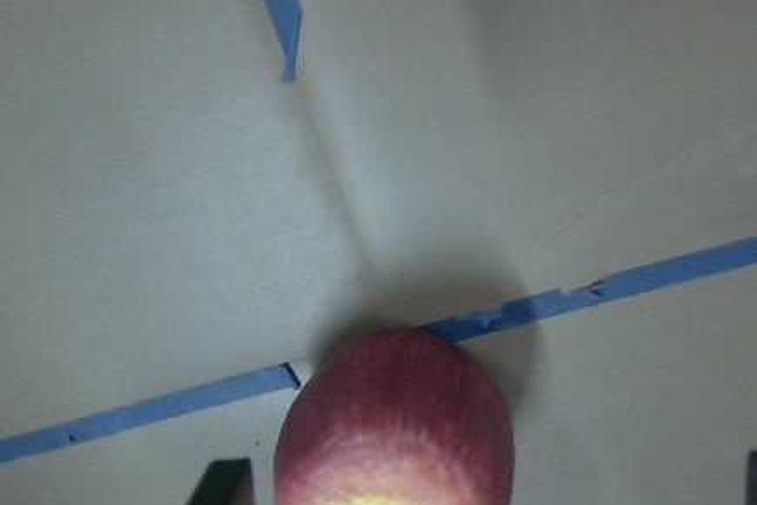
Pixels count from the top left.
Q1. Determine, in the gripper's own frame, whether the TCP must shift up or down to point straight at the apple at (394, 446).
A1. down

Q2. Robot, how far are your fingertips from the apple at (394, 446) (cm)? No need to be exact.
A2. 7

